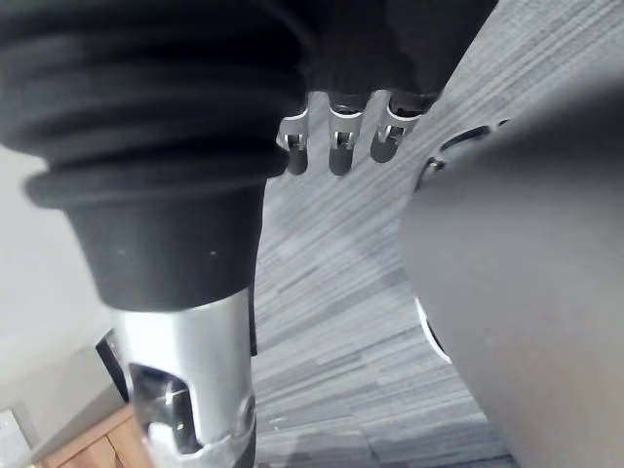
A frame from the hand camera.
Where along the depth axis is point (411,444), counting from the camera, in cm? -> 66.3cm
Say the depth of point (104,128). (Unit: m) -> 0.044m
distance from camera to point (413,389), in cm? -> 63.5cm
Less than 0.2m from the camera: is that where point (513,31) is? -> no
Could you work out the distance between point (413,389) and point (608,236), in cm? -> 65.4cm
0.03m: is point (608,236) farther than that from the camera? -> yes
